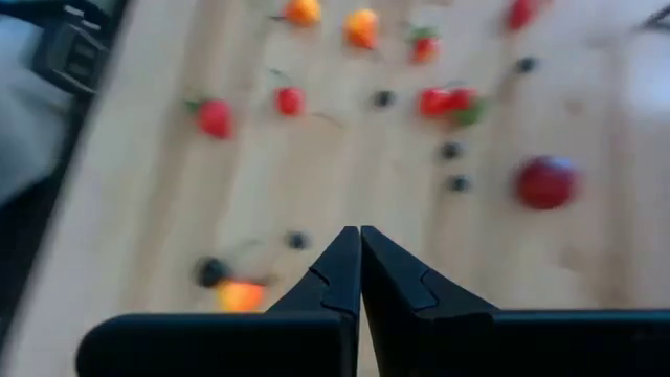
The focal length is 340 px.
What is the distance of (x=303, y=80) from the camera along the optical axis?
32.6 centimetres

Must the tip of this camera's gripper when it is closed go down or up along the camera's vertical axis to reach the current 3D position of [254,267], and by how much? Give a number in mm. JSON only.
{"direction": "down", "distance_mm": 48}

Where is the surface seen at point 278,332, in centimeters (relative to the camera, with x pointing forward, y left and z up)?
(3.5, 0.5, -1.5)

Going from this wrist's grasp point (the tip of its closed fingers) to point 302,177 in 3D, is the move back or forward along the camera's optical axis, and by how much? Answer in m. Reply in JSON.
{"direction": "forward", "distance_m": 0.197}

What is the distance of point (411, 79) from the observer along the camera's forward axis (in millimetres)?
329

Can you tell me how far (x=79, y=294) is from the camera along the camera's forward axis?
280 millimetres

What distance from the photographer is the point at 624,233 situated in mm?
303

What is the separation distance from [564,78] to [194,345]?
405mm

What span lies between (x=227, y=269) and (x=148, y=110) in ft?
0.546

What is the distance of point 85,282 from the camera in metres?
0.282

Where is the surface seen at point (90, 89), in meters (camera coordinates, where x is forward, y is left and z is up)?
(0.314, 0.224, 0.092)

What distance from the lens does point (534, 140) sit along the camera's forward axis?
1.047 feet

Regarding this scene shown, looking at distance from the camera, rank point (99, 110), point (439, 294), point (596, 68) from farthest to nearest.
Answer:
point (596, 68), point (99, 110), point (439, 294)

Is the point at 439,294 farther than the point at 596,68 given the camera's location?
No

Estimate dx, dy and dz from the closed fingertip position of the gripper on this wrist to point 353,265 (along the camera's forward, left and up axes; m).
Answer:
(-0.031, 0.006, 0.001)

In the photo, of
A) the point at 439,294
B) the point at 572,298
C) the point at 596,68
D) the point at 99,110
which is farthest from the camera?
the point at 596,68

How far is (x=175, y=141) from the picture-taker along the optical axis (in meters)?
0.310

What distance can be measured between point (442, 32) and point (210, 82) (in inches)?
9.15

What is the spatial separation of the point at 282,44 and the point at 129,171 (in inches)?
7.27

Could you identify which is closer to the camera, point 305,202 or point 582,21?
point 305,202

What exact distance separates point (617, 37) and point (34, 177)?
57.5 centimetres

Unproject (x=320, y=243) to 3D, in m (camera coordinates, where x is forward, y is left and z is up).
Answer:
(0.295, 0.010, -0.047)

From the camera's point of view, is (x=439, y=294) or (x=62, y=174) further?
(x=62, y=174)

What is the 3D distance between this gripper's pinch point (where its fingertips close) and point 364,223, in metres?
0.191

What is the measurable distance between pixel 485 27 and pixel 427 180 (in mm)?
174

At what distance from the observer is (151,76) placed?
32.3 cm

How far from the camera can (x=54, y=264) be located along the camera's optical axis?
0.933 ft
